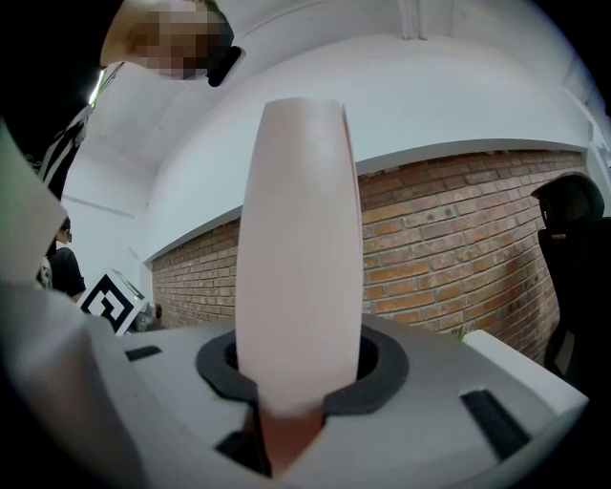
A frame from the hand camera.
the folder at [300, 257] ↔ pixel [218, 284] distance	959 mm
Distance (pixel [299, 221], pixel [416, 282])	576 mm
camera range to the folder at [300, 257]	60 mm
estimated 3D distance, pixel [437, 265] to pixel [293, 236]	612 mm
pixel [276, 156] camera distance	71 mm
